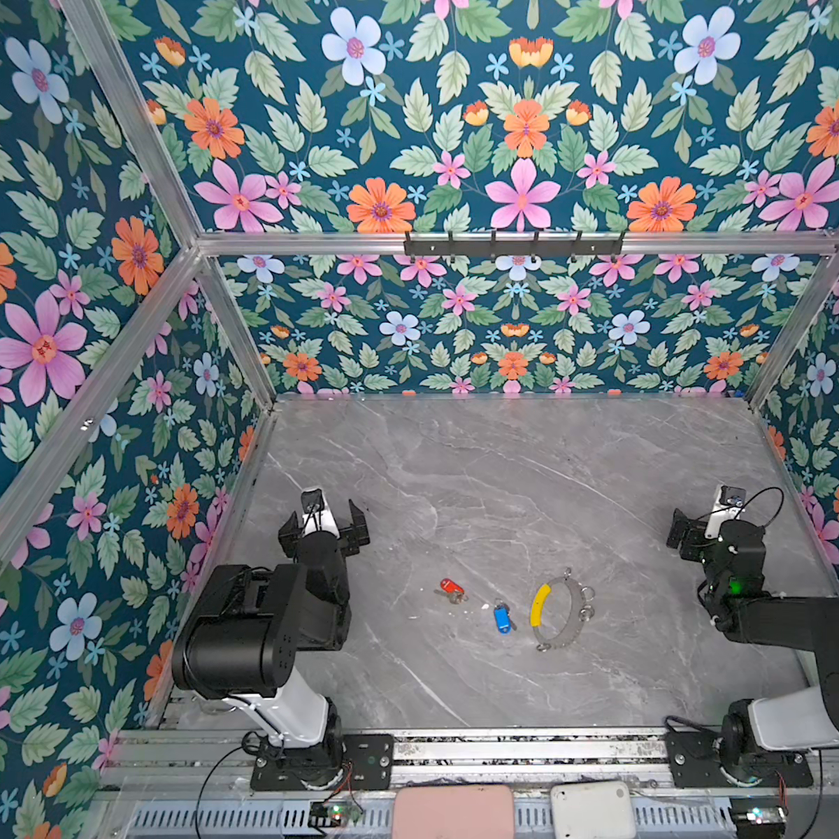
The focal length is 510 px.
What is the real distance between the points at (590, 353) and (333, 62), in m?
0.721
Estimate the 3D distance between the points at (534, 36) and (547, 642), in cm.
92.1
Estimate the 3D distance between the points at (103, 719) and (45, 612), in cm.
20.9
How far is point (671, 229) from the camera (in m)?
0.943
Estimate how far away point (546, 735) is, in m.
0.788
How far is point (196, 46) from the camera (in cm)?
72.8
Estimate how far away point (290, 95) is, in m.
0.776
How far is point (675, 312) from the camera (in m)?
1.096
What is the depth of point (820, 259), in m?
0.984
